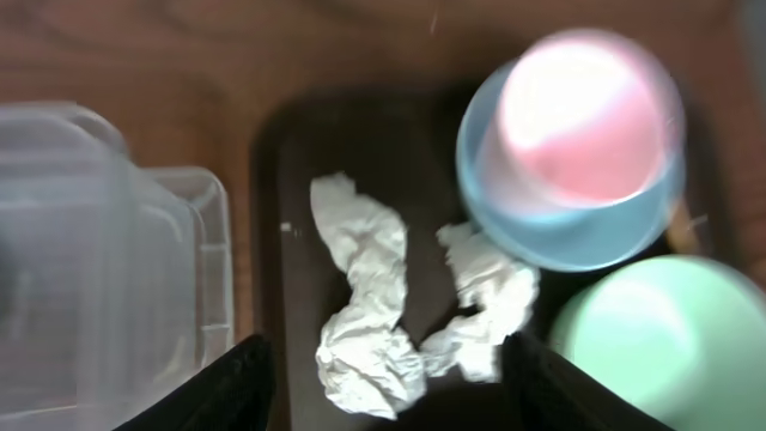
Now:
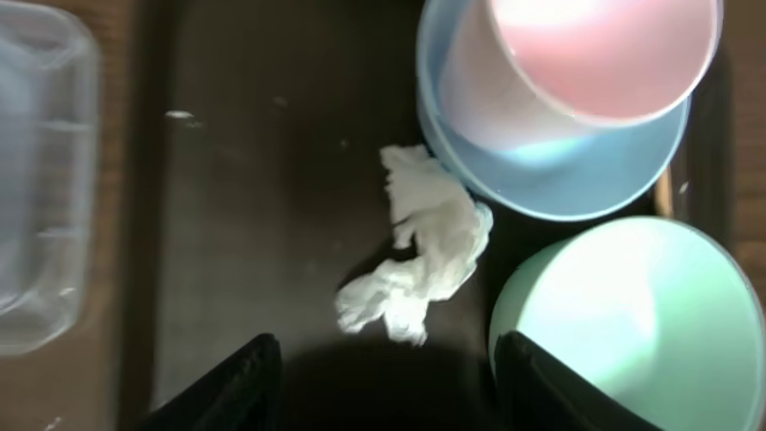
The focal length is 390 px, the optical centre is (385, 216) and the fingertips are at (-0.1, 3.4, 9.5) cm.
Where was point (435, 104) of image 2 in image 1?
[475, 191]
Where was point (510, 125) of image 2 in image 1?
[531, 205]
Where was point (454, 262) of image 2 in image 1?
[509, 312]
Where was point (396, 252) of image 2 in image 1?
[462, 311]
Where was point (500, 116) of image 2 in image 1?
[523, 200]
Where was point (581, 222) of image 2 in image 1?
[600, 269]
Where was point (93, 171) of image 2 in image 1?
[231, 278]
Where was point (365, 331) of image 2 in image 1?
[446, 376]
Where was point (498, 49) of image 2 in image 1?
[508, 164]
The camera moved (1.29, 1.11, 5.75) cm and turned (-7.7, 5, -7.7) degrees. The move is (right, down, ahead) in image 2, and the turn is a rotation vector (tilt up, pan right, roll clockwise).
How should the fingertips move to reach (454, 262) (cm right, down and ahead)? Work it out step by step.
In image 1: (509, 312)
Lens distortion: small
Corrected for the turn = (509, 312) rotated by (7.7, -5, 7.7) degrees = (460, 269)
Disparity in y = 269 - 262 = 7 px, too small to triangulate
Depth ≈ 15.3 cm
Right of the camera = (x - centre x) · depth / focal length = (454 - 385) · 15.3 / 390 = 2.7 cm
Down from the camera = (y - centre y) · depth / focal length = (262 - 216) · 15.3 / 390 = 1.8 cm
Offset = (right, down, depth) - fingertips = (2.7, 1.8, 15.3) - (-0.1, 3.4, 9.5) = (2.8, -1.6, 5.8) cm
Between the fingers? no
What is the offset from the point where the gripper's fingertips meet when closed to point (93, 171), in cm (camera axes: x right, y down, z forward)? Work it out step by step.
In image 1: (231, 278)
Lens distortion: small
Corrected for the turn = (231, 278) rotated by (7.7, -5, 7.7) degrees = (188, 203)
Disparity in x = 188 - 93 = 95 px
Pixels from centre = 188 - 385 = -197 px
Depth = (focal length · move right - pixels from centre · move ahead) / disparity = (390 · 1.29 - (-197) · 5.75) / 95 = (503.1 - (-1132.75)) / 95 = 1635.85 / 95 = 17.2 cm
Right of the camera ≈ -13.1 cm
Down from the camera ≈ -2.0 cm
Offset = (right, down, depth) - fingertips = (-13.1, -2.0, 17.2) - (-0.1, 3.4, 9.5) = (-13.0, -5.4, 7.7) cm
Between the fingers? no
